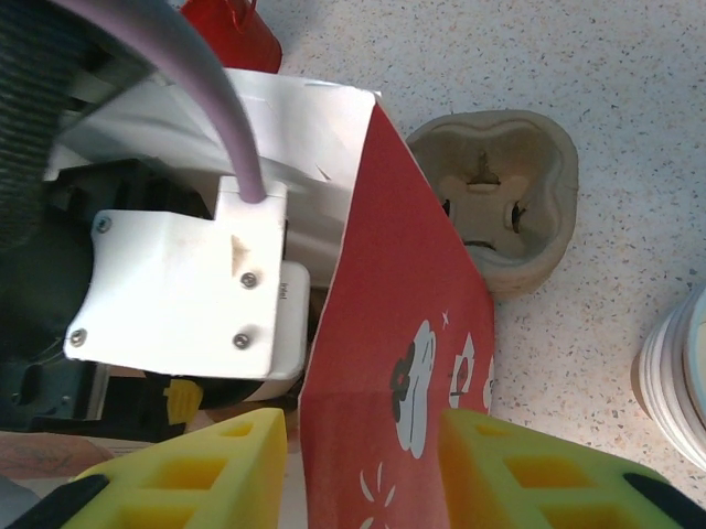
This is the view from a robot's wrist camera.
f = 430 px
### what depth is the point at (325, 354) at
7.8 centimeters

### Estimate depth: the point at (275, 325).
14.2 centimeters

### Distance of the point at (539, 77) relative to the point at (325, 354)?
35.7 centimeters

### Which is closest to the camera between the point at (539, 77) and the point at (174, 278)?
the point at (174, 278)

### What is the direct line distance between the point at (31, 365) and the point at (174, 278)?
6.3 centimeters

### How much farther from the camera is the point at (527, 236) than the point at (31, 365)?
11.0 centimeters

### How far does the camera sit from the point at (42, 17)?
6.6 centimeters

